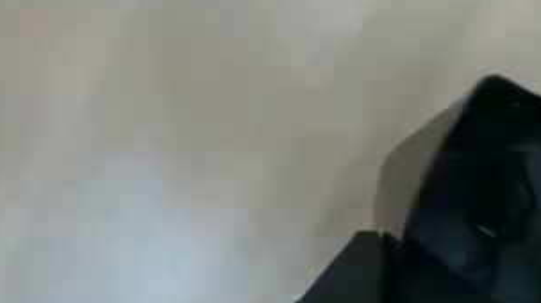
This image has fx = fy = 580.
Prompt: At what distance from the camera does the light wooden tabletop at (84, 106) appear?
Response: 5.2 inches

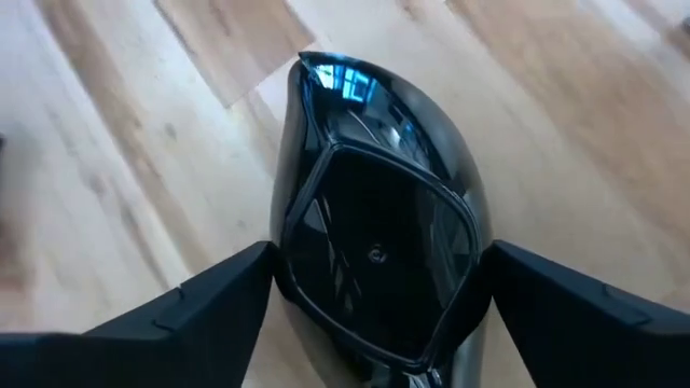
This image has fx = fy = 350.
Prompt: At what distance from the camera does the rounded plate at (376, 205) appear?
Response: 3.5 inches

